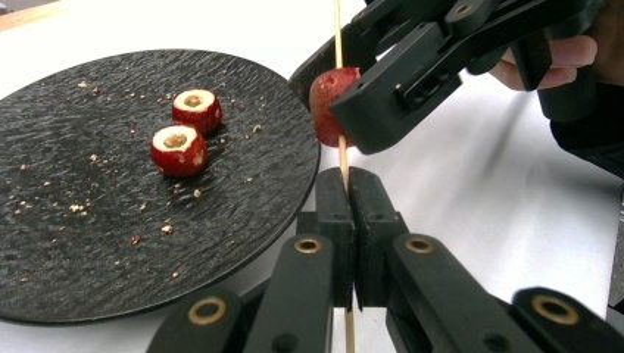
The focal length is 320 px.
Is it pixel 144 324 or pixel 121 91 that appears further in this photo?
pixel 121 91

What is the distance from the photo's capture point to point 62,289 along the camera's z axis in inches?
5.30

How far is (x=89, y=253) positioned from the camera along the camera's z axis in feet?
0.495

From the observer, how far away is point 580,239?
0.186m

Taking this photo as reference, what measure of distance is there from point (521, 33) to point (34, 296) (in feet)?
0.662

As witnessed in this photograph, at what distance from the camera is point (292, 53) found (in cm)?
30.8

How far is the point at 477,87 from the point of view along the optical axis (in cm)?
28.4

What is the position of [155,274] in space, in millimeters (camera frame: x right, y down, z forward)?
(-70, 44, 142)

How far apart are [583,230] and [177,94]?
0.284 metres

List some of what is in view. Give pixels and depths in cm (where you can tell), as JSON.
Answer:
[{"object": "thin wooden skewer", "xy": [342, 150]}, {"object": "round black plate", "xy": [89, 221], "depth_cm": 16.5}]

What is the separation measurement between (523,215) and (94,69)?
0.313 meters

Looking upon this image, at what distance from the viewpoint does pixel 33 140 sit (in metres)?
0.194

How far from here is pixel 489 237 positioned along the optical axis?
0.185 m

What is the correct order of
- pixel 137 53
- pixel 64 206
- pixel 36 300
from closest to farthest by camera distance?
1. pixel 36 300
2. pixel 64 206
3. pixel 137 53

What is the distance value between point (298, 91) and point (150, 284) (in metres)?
0.110

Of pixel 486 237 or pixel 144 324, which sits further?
pixel 486 237

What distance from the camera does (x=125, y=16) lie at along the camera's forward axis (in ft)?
1.108

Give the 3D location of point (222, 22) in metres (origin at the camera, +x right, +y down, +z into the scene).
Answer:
(-0.096, -0.165, 0.340)
